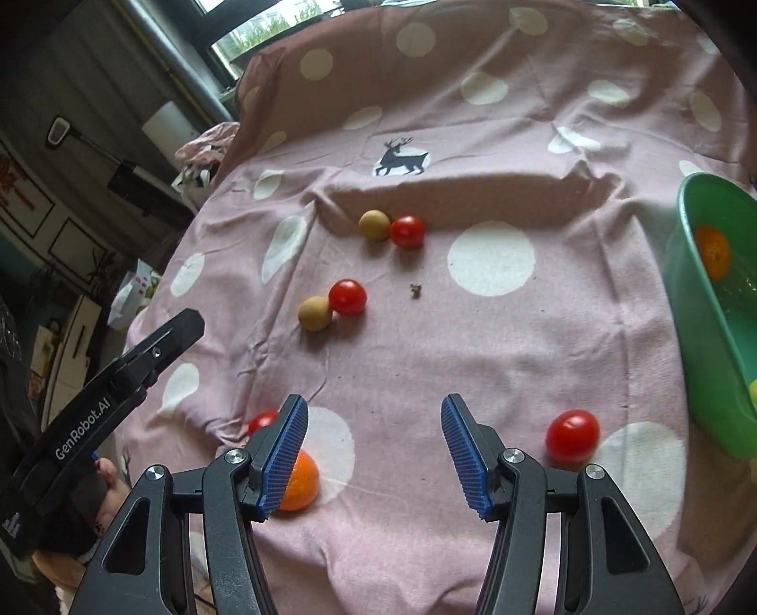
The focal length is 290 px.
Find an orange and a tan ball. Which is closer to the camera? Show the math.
Orange: at (301, 492), depth ~ 14.3 cm
Tan ball: at (313, 314), depth ~ 21.1 cm
Comparison: 14.3 < 21.1
Closer: orange
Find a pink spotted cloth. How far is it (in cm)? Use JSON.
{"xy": [556, 122], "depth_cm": 23.6}
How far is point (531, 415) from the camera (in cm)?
14.4
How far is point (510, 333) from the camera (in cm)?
17.2
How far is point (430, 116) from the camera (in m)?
0.314
